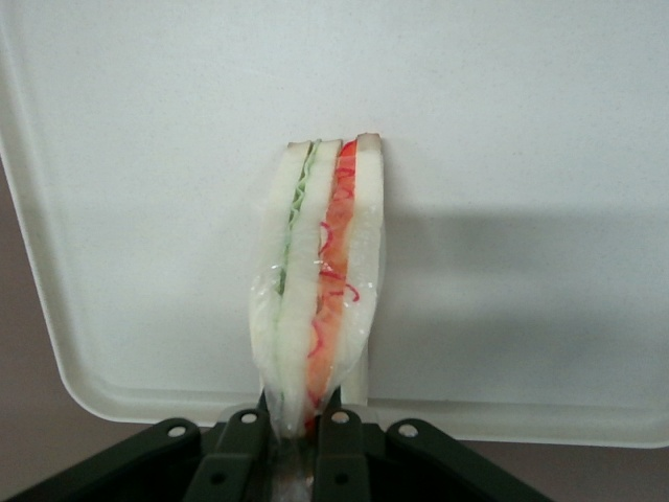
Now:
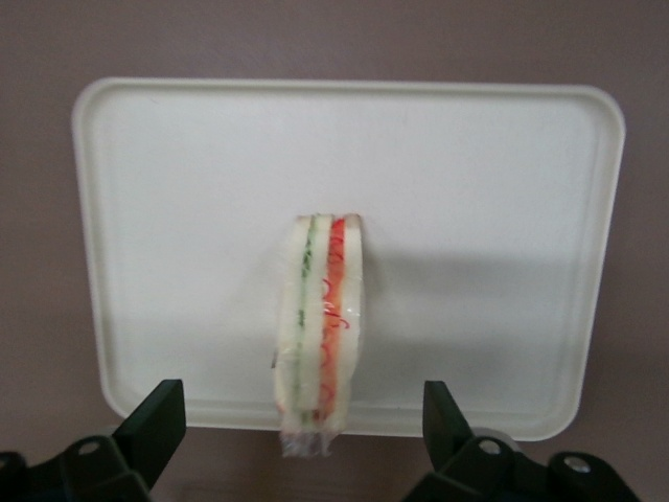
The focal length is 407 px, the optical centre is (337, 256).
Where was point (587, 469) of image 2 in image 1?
on the gripper
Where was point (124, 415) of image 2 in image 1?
[95, 412]
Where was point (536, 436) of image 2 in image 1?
[653, 442]
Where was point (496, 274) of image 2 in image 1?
[596, 205]
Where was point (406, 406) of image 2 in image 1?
[457, 398]
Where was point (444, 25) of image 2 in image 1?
out of view
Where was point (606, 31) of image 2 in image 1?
out of view
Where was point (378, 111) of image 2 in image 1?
out of view
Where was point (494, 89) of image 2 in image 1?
out of view
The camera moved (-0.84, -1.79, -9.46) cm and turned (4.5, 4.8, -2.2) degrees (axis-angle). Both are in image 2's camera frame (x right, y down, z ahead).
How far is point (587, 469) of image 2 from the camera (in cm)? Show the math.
In image 1: it moves with the camera, so can't triangulate
Depth by eye ≈ 9.2 cm
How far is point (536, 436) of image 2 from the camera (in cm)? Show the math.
In image 1: (653, 442)
Lens distortion: small
With the camera's turn undone = (653, 442) rotated by (-4.5, -4.8, 2.2) degrees = (605, 481)
Disparity in x = 605 - 536 = 69 px
Pixels from centre = 605 - 337 = 268 px
Depth = (focal length · move right - pixels from centre · move ahead) / disparity = (407 · (-0.84) - 268 · (-9.46)) / 69 = (-341.88 - (-2535.28)) / 69 = 2193.4 / 69 = 31.8 cm
